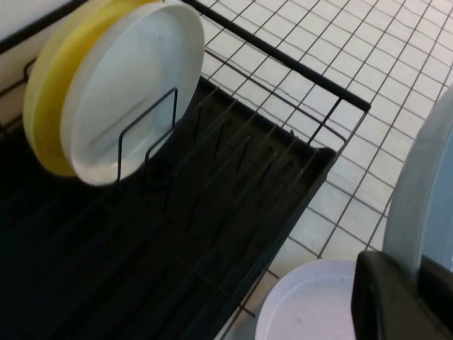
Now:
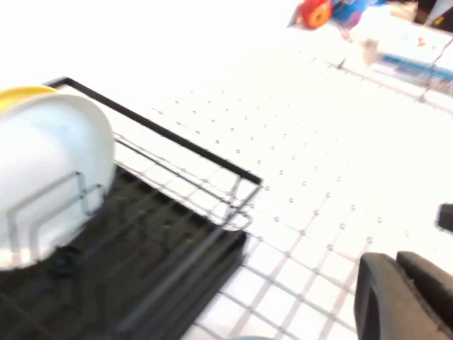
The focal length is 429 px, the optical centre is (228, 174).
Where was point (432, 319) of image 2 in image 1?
on the gripper
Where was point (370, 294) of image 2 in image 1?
on the gripper
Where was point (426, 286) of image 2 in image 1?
on the gripper
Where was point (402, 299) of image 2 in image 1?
on the gripper
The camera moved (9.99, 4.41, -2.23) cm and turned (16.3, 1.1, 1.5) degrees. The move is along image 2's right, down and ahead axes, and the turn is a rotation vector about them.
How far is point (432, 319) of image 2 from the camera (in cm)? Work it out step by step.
In image 1: it moves with the camera, so can't triangulate
Depth: about 8.1 cm
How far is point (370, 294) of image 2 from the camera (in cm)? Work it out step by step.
In image 1: it moves with the camera, so can't triangulate
Depth: about 10.3 cm
